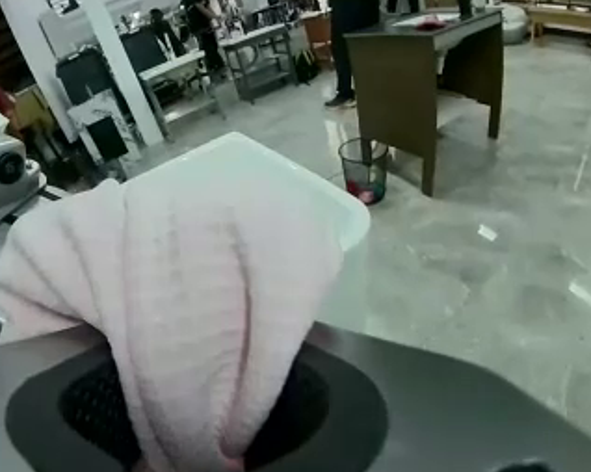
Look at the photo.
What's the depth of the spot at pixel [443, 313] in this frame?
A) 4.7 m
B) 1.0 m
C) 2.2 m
B
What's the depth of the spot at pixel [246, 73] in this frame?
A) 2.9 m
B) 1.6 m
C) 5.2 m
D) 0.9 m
A
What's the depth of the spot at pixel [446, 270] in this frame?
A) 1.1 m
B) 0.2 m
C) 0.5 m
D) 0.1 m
A
